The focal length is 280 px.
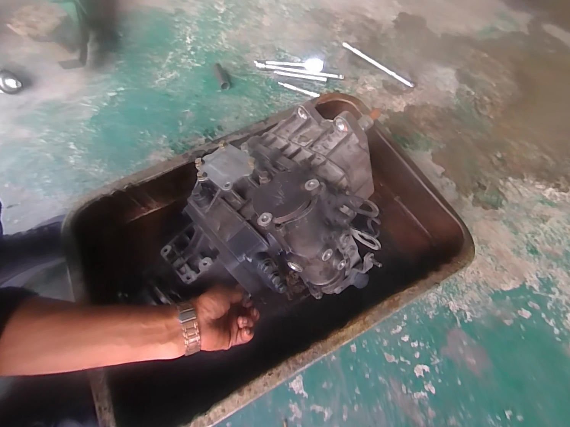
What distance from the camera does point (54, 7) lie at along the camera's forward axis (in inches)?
26.81

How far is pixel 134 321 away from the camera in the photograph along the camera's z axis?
1.023 ft

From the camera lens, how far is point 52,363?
0.28 meters

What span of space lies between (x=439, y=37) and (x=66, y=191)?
1112 millimetres

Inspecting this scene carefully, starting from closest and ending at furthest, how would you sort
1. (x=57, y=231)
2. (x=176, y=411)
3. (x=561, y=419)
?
(x=176, y=411) → (x=561, y=419) → (x=57, y=231)

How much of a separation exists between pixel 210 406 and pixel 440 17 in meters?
1.17

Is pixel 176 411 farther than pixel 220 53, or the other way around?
pixel 220 53

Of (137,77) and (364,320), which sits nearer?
(364,320)

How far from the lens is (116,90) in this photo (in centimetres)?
77.1

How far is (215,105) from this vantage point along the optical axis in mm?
746

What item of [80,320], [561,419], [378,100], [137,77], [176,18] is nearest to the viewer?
[80,320]

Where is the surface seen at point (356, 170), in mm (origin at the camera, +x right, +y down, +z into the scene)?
(108, -65, 421)

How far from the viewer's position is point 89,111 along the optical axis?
0.75 meters

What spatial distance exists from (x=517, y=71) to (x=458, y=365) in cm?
79.0

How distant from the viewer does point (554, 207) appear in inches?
23.06

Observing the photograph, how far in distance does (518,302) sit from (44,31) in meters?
1.18

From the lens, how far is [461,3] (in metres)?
0.89

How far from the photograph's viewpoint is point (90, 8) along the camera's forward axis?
2.988 feet

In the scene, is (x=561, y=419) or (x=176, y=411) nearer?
(x=176, y=411)

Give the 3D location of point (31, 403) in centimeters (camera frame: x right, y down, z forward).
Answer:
(-38.6, 29.0, 42.1)

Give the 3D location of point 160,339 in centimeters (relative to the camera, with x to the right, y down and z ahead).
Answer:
(-14.5, 14.6, 32.2)

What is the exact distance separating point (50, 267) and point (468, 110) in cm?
102.3
